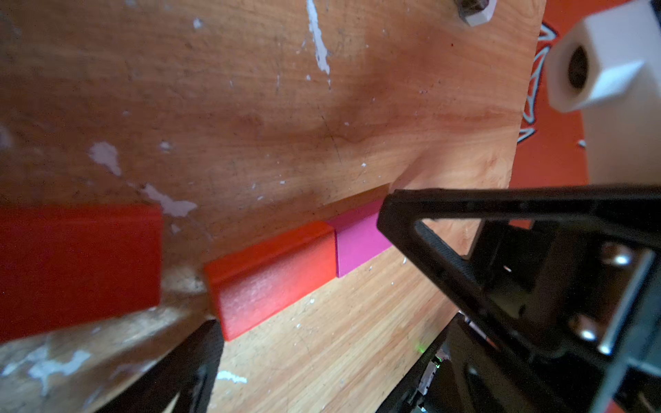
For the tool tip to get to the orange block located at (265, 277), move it 3cm to the left, 2cm up and 1cm forward.
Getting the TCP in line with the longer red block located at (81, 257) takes 7cm to the left and 5cm up.
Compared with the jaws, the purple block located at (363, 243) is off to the right.
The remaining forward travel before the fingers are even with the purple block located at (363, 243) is 5cm.
